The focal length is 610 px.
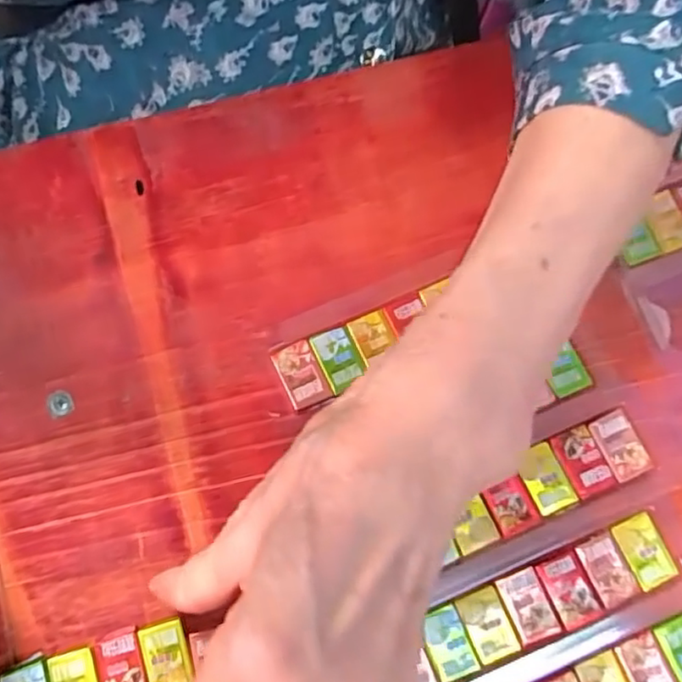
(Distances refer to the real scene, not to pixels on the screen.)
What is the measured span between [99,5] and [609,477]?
11.74 inches

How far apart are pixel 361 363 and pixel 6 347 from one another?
146 millimetres

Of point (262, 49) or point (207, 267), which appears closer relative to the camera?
point (207, 267)

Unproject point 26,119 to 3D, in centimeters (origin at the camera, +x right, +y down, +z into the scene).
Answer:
(-15.7, -10.9, 29.4)

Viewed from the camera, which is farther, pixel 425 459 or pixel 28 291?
pixel 28 291

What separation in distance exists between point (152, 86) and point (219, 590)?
0.228 meters

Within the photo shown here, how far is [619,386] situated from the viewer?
261mm

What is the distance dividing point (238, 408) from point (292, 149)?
12.0cm

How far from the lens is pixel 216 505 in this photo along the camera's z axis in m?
0.235

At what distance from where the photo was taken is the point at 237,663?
145 millimetres

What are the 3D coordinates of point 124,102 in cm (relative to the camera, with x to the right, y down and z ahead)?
(-10.4, -11.3, 28.7)

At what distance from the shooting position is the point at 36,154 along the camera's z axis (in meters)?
0.262

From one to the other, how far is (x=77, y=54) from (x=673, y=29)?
0.239 metres

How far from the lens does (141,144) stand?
268mm

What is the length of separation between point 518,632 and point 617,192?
158 millimetres

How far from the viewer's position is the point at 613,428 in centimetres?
25.7

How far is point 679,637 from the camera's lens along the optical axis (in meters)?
0.241

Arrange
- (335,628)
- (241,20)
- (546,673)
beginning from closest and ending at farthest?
(335,628)
(546,673)
(241,20)

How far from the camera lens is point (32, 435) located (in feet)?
0.756

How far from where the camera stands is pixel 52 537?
22.2 centimetres

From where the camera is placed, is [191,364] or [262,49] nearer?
[191,364]

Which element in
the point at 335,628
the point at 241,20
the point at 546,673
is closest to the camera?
the point at 335,628

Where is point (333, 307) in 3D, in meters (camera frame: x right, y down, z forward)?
(-0.005, -0.014, 0.259)
